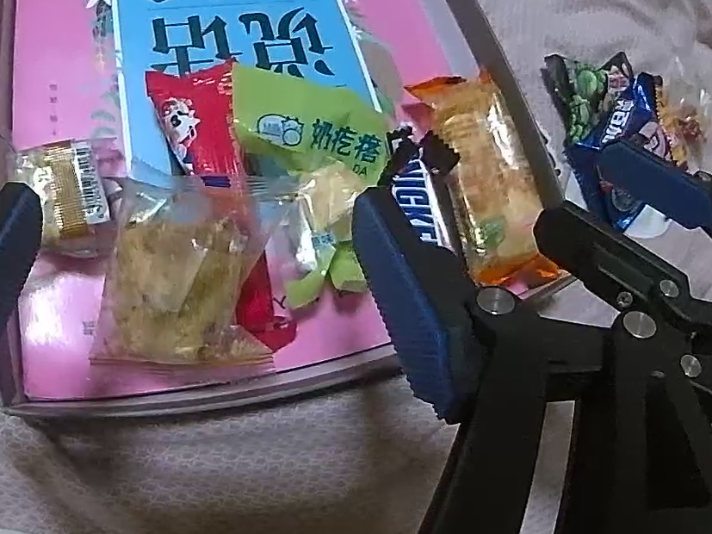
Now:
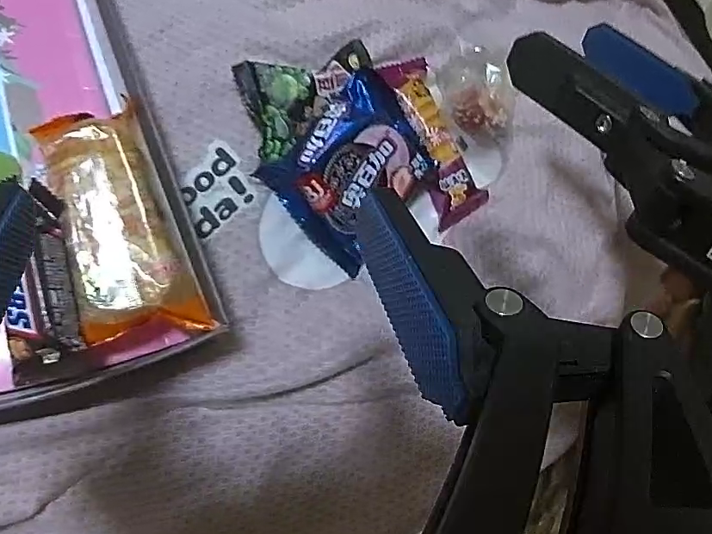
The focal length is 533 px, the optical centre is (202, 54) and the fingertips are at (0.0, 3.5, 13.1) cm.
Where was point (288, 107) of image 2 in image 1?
[589, 98]
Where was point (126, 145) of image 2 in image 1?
[500, 110]
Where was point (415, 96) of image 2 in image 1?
[660, 106]
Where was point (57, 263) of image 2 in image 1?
[459, 211]
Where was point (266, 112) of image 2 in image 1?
[573, 100]
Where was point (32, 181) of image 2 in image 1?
[425, 134]
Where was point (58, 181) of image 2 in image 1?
[451, 135]
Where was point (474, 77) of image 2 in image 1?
[691, 99]
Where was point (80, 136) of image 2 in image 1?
[472, 95]
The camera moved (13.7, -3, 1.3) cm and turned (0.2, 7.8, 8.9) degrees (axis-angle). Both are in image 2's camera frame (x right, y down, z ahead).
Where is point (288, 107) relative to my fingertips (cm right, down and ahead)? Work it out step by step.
Match in image 1: (589, 98)
Lens distortion: too large to triangulate
Depth ~ 24.2 cm
Right of the camera = (x - centre x) * depth / focal length = (288 - 202) * 24.2 / 533 = 3.9 cm
Down from the camera = (y - centre y) * depth / focal length = (107 - 54) * 24.2 / 533 = 2.4 cm
Offset = (right, down, depth) - fingertips = (3.9, 2.4, 24.2) - (0.0, 3.5, 13.1) = (3.9, -1.1, 11.1) cm
Would closing now pinch that exact spot? no
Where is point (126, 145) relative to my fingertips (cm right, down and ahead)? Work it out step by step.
Match in image 1: (500, 110)
Lens distortion: too large to triangulate
Depth ~ 21.2 cm
Right of the camera = (x - centre x) * depth / focal length = (126 - 202) * 21.2 / 533 = -3.0 cm
Down from the camera = (y - centre y) * depth / focal length = (145 - 54) * 21.2 / 533 = 3.6 cm
Offset = (right, down, depth) - fingertips = (-3.0, 3.6, 21.2) - (0.0, 3.5, 13.1) = (-3.0, 0.1, 8.1) cm
Would closing now pinch that exact spot? no
